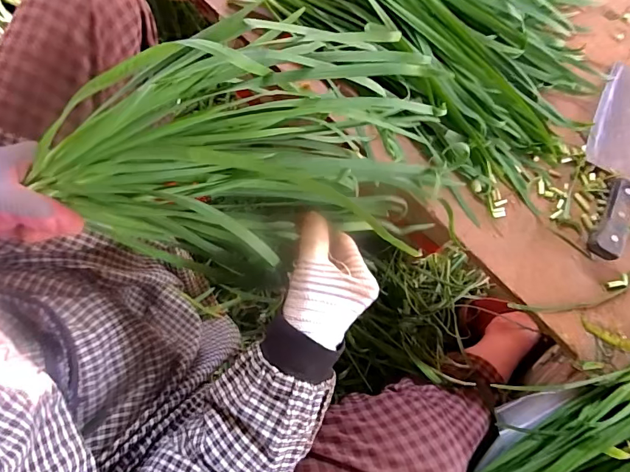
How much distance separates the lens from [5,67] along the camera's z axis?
14.66 inches

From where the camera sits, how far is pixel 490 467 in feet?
1.473

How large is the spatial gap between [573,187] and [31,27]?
58.0 centimetres

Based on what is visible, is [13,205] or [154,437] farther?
[154,437]

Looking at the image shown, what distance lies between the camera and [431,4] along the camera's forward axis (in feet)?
1.517

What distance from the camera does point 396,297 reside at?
74.3 centimetres

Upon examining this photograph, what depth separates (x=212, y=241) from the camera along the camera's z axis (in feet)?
1.187

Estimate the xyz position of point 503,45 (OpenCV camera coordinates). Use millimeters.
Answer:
(219, -220, 479)

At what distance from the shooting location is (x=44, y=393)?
0.901ft

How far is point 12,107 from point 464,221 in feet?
1.495

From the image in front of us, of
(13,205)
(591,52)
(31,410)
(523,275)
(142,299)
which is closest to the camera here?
(31,410)

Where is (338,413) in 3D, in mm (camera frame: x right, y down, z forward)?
(26, 191, 443)

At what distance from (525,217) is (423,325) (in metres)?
0.312

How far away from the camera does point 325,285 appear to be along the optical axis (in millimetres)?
326

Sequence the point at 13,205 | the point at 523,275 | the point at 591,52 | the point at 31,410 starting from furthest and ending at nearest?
the point at 591,52
the point at 523,275
the point at 13,205
the point at 31,410

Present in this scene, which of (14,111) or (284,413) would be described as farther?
(14,111)

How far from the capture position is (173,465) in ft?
1.018

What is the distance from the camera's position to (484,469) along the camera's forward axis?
44.9 cm

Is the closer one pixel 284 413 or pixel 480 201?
pixel 284 413

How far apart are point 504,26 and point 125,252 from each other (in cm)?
50.7

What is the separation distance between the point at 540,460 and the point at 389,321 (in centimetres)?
29.8

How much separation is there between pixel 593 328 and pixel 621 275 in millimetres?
71

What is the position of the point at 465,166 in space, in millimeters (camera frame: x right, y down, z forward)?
(168, -77, 458)
